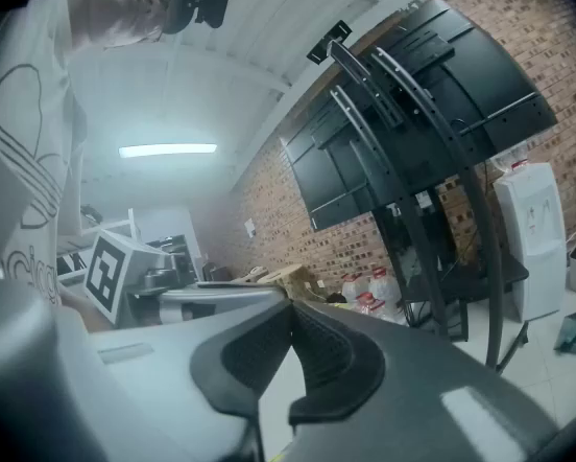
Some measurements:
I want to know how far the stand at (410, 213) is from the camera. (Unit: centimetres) About 40.5 centimetres.
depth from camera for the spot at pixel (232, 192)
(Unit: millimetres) About 2929 millimetres.
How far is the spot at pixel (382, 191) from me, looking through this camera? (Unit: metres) About 0.539 metres.
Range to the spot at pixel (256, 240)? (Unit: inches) About 105.0 inches.
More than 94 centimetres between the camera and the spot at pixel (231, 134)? Yes.
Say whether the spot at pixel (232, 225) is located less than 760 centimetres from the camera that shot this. Yes.
